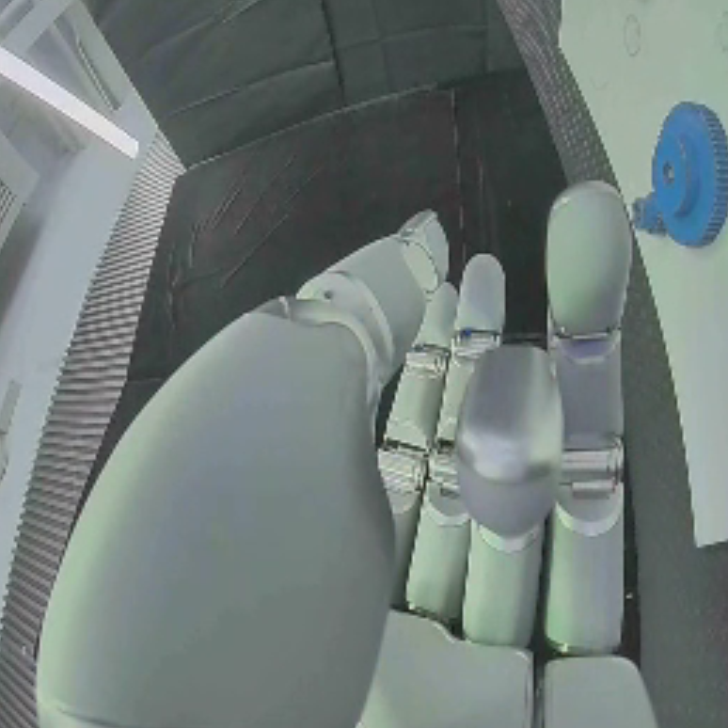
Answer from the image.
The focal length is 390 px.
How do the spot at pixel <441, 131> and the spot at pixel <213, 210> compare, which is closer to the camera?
spot at pixel <441, 131>

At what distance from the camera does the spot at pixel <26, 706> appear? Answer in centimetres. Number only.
67.3

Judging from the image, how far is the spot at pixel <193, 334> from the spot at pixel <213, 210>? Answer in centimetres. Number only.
38.3

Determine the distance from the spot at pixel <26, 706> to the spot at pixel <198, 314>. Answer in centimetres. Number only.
113.0

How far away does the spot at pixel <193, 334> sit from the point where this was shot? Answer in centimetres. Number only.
98.1

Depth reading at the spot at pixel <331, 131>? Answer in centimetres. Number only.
112.1

